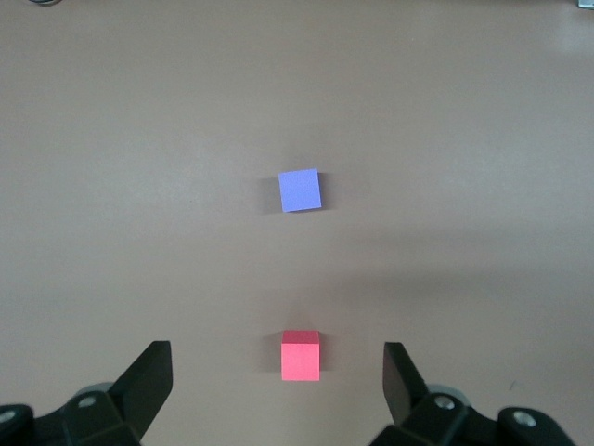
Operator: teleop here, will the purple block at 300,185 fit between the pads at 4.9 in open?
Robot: yes
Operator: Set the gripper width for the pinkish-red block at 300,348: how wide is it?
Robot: ~2.3 in
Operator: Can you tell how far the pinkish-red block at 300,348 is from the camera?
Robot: ~22.7 in
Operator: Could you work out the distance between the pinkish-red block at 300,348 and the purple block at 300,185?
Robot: ~10.2 in
